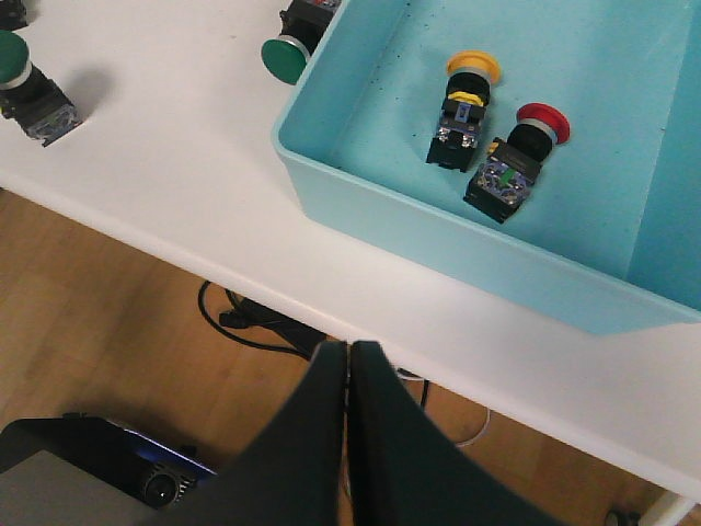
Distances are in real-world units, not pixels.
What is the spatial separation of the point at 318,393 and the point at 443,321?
277mm

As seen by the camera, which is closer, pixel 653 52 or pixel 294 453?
pixel 294 453

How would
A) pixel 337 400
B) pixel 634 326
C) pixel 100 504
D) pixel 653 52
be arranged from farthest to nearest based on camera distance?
pixel 100 504 → pixel 653 52 → pixel 634 326 → pixel 337 400

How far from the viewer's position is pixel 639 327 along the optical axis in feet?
0.99

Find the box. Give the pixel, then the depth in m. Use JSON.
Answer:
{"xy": [438, 236], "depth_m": 0.298}

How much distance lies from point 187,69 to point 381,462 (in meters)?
0.40

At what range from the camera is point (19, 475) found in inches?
28.58

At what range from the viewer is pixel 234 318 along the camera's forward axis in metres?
1.10

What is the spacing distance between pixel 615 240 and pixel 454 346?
13.5 cm

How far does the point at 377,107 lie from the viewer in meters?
0.40

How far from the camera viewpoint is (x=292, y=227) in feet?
1.22

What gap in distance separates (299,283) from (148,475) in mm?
659

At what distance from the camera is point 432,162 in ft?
1.28

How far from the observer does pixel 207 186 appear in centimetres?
38.0

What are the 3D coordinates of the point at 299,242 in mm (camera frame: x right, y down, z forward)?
(-32, -5, 369)

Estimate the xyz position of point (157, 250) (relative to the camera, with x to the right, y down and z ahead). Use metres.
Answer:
(-0.129, 0.000, 0.368)

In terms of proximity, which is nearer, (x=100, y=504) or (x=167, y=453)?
(x=100, y=504)

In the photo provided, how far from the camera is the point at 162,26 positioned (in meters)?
0.43
